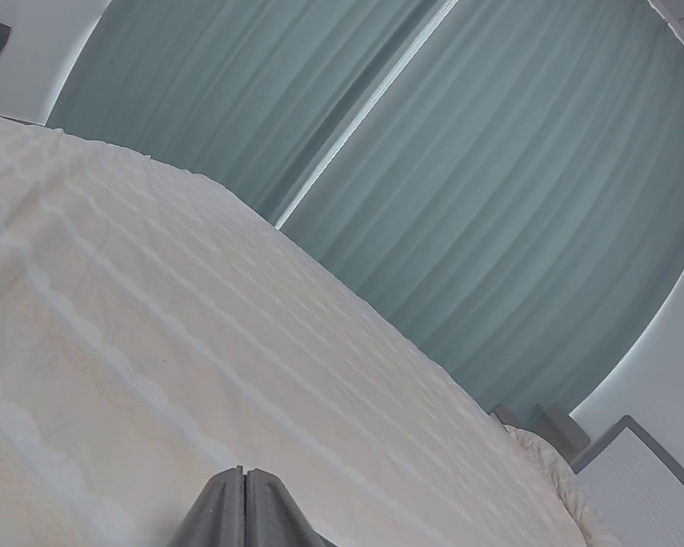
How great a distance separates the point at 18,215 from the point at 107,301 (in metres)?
0.116

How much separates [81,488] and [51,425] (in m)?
0.033

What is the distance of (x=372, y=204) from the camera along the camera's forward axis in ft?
4.581

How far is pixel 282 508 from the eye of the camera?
0.068 m

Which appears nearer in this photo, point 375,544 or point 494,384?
point 375,544

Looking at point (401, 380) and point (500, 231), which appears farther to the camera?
point (500, 231)

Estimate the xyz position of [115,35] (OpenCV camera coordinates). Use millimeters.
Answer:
(-1109, -1376, 1238)

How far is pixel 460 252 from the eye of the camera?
142.1 centimetres

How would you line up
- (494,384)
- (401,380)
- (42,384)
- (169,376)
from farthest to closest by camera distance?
(494,384), (401,380), (169,376), (42,384)

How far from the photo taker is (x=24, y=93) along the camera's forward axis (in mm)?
1074

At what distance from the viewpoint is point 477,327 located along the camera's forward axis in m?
1.473

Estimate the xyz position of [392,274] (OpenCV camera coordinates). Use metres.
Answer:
(0.222, 0.004, 1.440)

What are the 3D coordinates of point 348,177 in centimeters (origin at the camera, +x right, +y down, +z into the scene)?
(3.8, -41.0, 137.9)

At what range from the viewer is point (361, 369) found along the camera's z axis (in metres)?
0.491

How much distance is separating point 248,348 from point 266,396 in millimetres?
58

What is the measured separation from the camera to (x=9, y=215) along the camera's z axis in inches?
6.32

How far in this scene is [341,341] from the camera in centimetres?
52.9

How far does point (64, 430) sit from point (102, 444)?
0.064 feet

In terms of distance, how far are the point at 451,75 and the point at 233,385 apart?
1.553 metres

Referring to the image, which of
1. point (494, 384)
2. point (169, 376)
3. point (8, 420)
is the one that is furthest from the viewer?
point (494, 384)

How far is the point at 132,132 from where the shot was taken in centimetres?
134.2

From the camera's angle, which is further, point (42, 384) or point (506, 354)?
point (506, 354)

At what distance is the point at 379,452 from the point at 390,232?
46.26 inches
